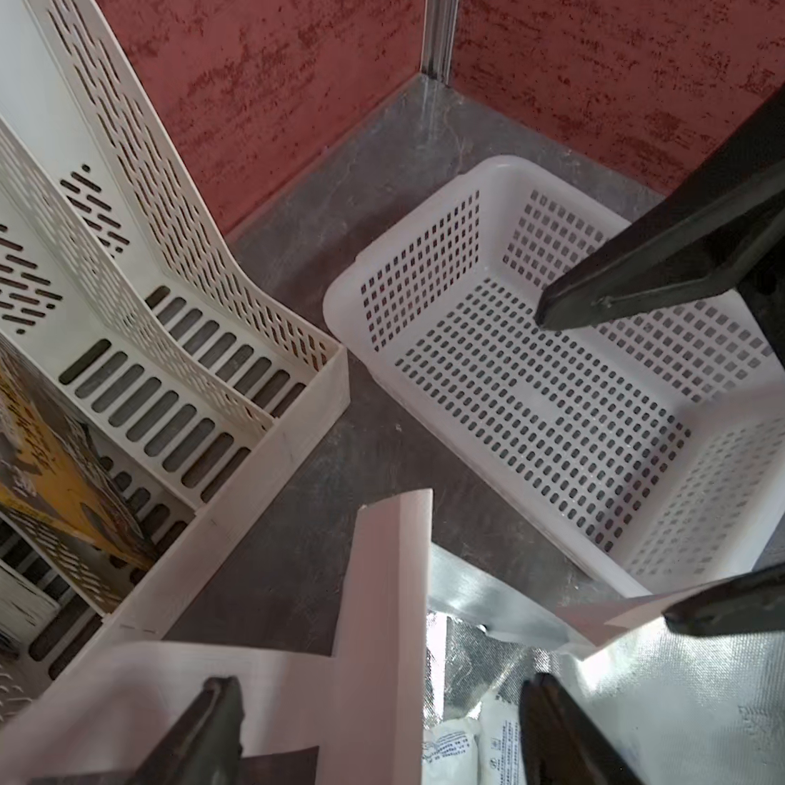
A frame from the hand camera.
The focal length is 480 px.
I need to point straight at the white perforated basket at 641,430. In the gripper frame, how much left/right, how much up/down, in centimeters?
24.9 to the right, 12.4 down
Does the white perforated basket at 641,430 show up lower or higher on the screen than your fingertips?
higher
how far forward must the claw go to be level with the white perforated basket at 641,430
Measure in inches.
13.6
